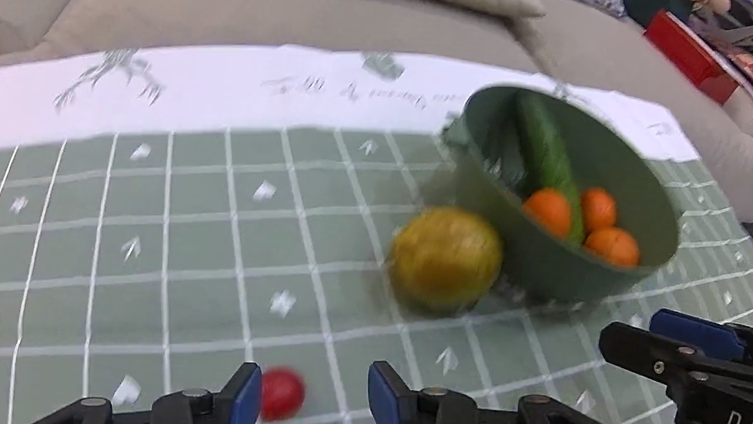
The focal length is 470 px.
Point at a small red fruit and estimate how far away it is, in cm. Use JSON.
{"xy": [281, 393], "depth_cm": 23.5}
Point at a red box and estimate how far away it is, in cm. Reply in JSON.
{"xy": [687, 51], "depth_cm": 76.0}
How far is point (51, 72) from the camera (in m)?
0.416
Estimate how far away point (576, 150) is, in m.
0.377
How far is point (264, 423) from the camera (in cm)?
24.3
